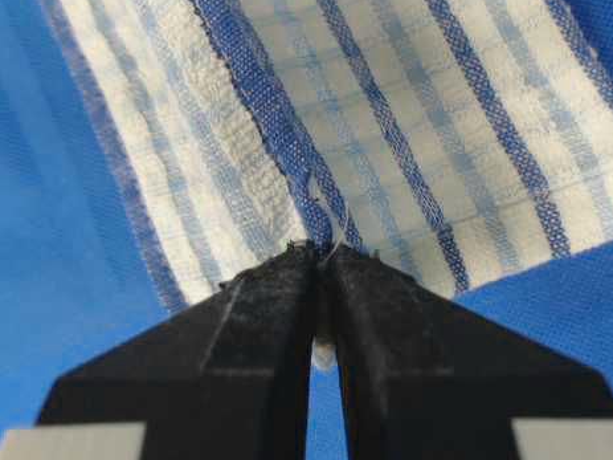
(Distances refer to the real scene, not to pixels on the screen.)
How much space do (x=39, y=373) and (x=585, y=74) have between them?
0.603 ft

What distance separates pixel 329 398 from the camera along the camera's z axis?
253mm

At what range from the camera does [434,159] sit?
9.04 inches

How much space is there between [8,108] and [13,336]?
7.1 centimetres

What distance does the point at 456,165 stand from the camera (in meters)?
0.229

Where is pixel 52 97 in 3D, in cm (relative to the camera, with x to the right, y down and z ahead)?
(-7.7, -4.0, 26.1)

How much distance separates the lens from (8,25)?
0.854ft

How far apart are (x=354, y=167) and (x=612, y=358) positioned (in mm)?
88

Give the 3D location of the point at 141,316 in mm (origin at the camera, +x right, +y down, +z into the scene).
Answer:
(-50, 26, 260)

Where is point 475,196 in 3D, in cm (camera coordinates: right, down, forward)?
(4.5, -0.9, 22.8)

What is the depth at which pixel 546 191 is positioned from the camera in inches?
8.97

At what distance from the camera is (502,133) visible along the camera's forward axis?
0.230 meters

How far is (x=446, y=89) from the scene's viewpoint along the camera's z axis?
0.234 m

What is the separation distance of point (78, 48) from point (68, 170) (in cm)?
3.7

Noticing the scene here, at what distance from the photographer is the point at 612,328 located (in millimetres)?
234

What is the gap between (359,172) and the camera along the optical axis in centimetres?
22.6

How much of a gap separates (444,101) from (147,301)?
105mm

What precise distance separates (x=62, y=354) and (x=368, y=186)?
0.368ft
